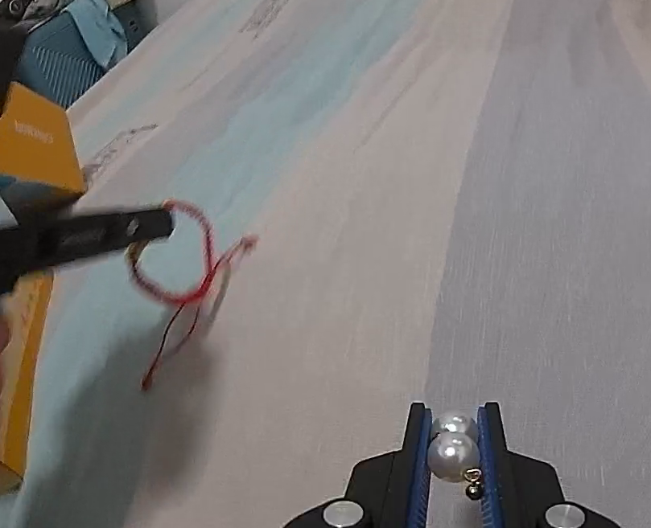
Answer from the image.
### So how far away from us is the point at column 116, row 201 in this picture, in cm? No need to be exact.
about 52 centimetres

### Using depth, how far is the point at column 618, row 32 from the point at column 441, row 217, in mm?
about 418 millimetres

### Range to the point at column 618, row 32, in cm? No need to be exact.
about 48 centimetres

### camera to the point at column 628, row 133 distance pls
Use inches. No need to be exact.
about 12 inches

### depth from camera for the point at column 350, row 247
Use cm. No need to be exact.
about 30 centimetres

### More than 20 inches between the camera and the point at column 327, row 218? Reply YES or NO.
NO

